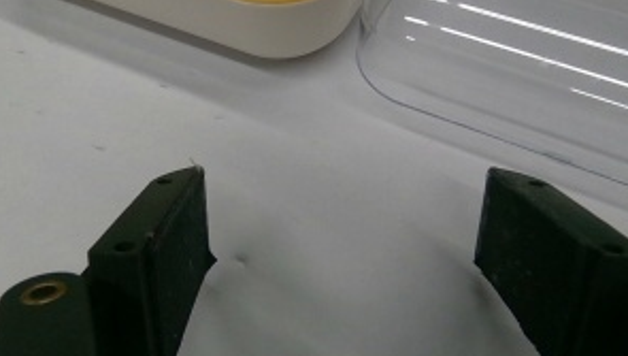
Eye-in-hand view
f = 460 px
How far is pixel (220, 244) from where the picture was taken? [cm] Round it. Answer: 11 centimeters.
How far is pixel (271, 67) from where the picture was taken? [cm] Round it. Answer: 15 centimeters.
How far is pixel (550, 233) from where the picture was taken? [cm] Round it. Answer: 7 centimeters.
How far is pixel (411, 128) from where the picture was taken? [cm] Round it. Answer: 13 centimeters.
